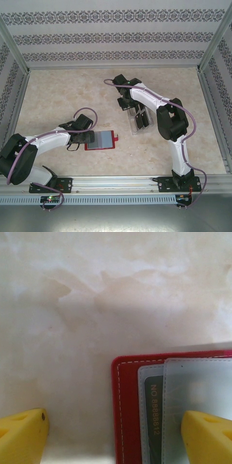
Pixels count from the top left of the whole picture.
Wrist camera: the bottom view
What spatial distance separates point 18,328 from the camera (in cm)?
8.9

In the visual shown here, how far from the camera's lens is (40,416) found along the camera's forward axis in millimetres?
85

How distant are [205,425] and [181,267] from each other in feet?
0.240

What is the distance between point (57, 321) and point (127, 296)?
35 mm

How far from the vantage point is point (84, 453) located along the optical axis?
0.098m

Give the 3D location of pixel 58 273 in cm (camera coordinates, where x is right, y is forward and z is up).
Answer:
(-2.7, 8.9, 3.5)

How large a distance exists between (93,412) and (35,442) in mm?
29

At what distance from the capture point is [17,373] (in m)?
0.091

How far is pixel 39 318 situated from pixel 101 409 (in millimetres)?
54

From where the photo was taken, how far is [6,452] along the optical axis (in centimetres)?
5.9

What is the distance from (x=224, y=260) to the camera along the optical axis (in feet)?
0.315

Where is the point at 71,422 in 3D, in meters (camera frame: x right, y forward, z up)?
(-0.022, 0.096, -0.038)

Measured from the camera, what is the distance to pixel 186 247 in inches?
3.68

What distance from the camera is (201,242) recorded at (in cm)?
9.4
